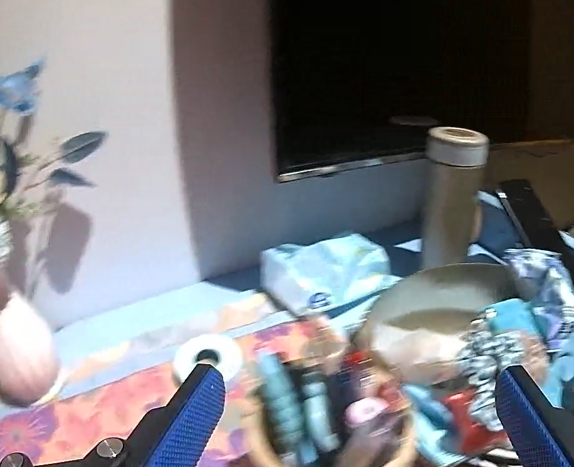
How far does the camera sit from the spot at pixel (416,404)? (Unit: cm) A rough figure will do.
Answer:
27 cm
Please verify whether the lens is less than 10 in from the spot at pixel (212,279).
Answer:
nope
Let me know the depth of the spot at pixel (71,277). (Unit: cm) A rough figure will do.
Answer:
45 cm
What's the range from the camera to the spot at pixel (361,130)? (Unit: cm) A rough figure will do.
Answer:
41 cm
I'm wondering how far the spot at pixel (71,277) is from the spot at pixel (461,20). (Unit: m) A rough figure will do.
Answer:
0.59 m
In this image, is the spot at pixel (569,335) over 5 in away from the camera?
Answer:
yep
